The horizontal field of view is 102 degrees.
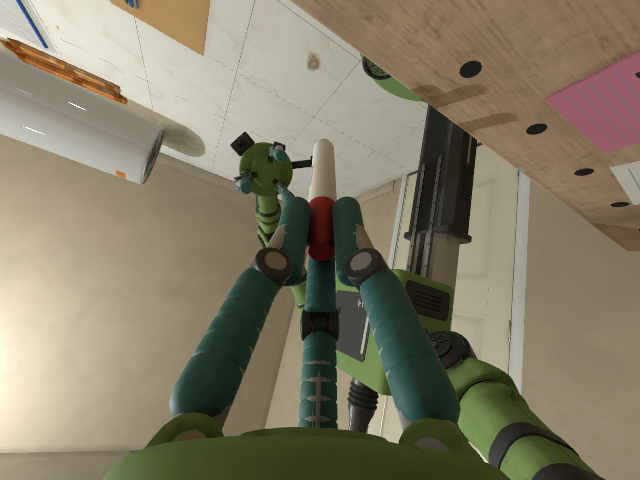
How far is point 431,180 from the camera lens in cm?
75.9

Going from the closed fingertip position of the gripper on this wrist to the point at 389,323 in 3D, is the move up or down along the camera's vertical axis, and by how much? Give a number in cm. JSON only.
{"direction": "down", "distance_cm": 2.6}

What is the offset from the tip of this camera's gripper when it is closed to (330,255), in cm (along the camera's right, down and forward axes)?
(0.4, 1.1, -1.0)

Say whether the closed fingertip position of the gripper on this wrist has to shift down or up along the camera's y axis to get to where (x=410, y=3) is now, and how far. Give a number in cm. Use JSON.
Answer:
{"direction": "up", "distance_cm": 18.6}

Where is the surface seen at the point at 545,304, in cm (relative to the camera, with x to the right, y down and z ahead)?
(89.9, 25.7, 104.2)

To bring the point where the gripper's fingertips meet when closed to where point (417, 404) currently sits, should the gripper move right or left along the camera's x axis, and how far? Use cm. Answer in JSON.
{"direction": "right", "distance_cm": 1.9}

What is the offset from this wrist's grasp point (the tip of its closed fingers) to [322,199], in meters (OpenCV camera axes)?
(0.001, -0.017, 0.007)

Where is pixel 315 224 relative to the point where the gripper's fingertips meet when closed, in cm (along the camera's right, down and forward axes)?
(-0.3, -0.3, -0.8)

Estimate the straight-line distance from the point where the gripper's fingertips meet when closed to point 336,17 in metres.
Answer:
0.22

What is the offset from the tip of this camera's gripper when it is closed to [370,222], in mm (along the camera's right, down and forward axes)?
(446, -151, 2183)

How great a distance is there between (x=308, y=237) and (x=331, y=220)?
0.59 inches

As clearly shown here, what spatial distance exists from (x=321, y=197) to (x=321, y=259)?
36 mm

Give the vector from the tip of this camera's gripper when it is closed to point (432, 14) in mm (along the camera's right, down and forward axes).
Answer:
(91, -180, 84)

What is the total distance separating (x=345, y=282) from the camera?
0.324 ft

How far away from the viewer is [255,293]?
7.8 cm

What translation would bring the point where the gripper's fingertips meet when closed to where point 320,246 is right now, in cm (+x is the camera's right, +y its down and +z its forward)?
(-0.1, 0.7, -1.3)

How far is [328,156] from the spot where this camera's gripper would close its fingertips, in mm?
75

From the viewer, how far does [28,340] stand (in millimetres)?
2135

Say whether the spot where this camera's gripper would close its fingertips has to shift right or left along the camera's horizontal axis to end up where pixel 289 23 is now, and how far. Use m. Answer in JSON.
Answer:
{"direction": "left", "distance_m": 0.133}
